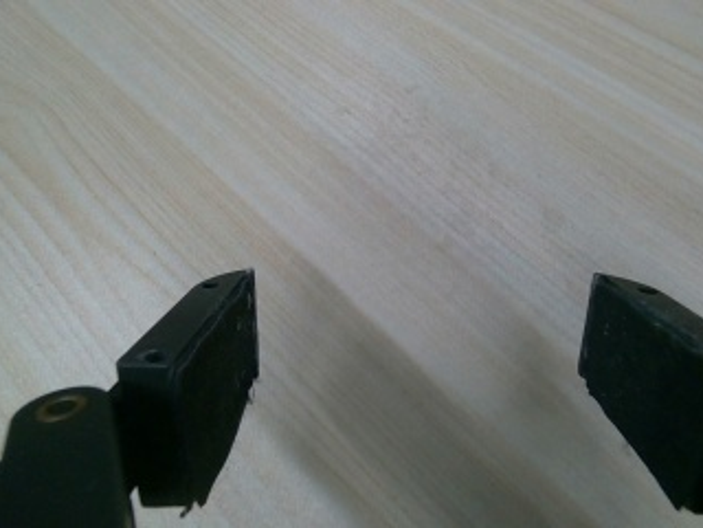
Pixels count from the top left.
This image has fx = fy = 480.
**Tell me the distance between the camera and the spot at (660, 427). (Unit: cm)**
7.2

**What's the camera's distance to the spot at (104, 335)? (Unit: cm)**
13.5

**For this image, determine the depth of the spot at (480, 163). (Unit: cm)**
13.4

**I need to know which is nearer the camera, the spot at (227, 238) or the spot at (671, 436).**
spot at (671, 436)

